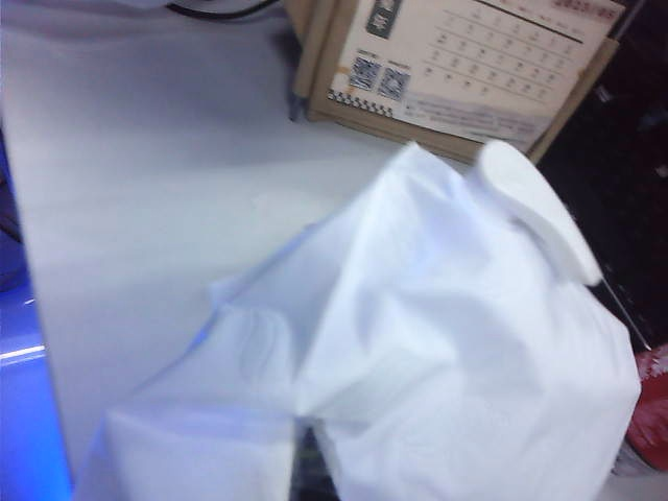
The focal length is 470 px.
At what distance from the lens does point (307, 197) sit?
29.9 centimetres

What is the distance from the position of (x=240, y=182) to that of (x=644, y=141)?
0.353 metres

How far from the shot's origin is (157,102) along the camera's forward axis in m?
0.293

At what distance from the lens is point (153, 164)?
0.886 ft

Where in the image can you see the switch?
(532, 209)

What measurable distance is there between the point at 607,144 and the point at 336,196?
0.793 ft

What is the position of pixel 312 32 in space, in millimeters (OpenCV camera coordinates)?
(-17, -133, 293)

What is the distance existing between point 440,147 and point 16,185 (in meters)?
0.270

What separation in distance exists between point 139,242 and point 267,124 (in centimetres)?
12.1

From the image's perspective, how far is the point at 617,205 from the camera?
1.174ft

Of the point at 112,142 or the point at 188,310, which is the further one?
the point at 112,142

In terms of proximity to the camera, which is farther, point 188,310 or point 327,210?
point 327,210

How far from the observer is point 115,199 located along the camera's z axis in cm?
25.1

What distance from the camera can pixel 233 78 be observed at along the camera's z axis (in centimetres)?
32.6

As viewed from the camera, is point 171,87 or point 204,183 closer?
point 204,183

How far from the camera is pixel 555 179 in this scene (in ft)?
1.203

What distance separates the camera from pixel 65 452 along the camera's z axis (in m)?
0.190

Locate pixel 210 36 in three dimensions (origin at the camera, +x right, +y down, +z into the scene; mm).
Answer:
(-92, -151, 339)
